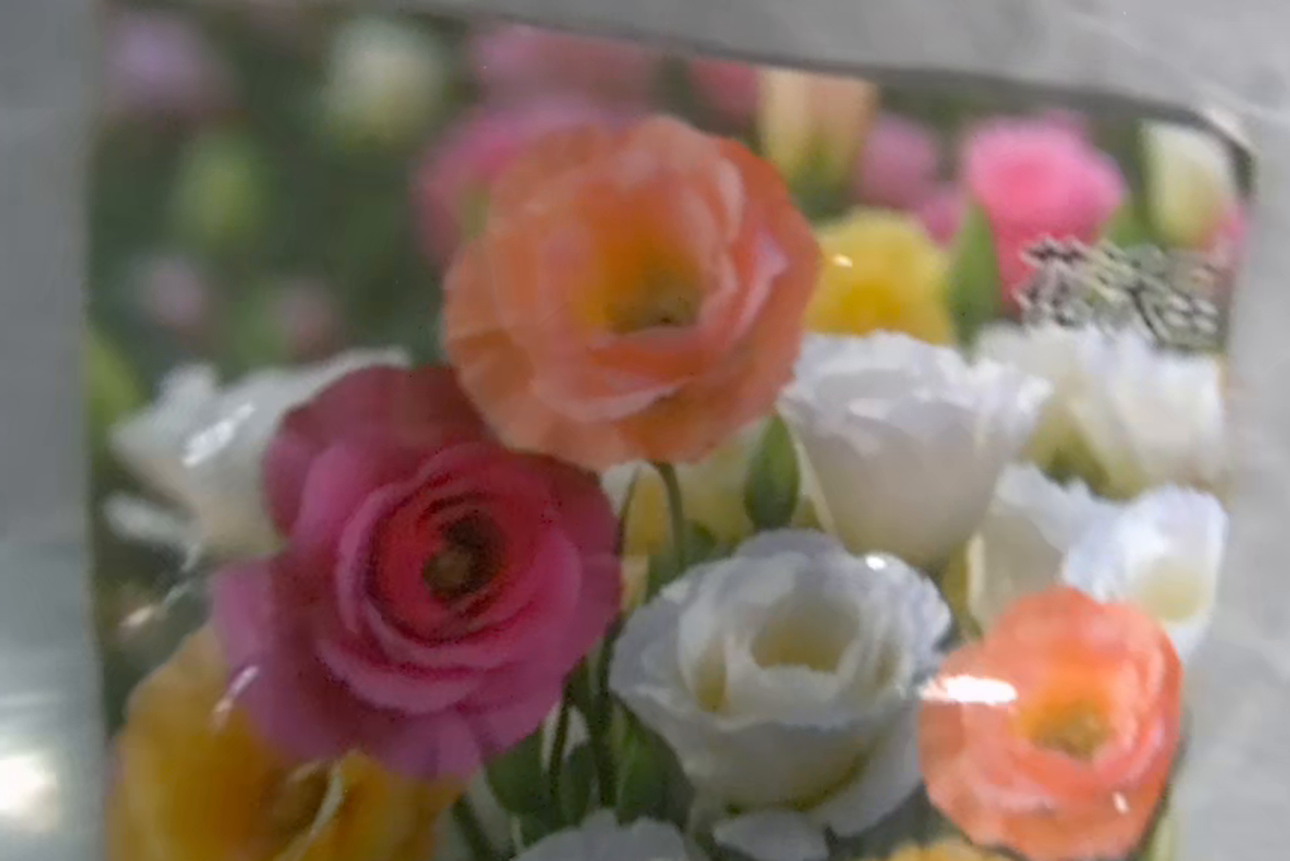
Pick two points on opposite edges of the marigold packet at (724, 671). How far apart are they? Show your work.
Physical span ≈ 10.5 cm
Opposite edges: (97, 633), (1192, 700)
Span in the image = √((1192 − 97)² + (700 − 633)²) = 1097 px
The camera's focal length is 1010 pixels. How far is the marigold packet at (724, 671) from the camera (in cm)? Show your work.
Depth = focal length × physical span / span in the image = 1010 × 10.5 / 1097 = 9.7 cm
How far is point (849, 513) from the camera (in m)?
0.096
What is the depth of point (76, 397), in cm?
7.7
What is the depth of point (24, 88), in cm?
7.4
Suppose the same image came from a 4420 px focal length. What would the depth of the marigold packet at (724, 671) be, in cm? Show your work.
Depth = focal length × physical span / span in the image = 4420 × 10.5 / 1097 = 42.3 cm
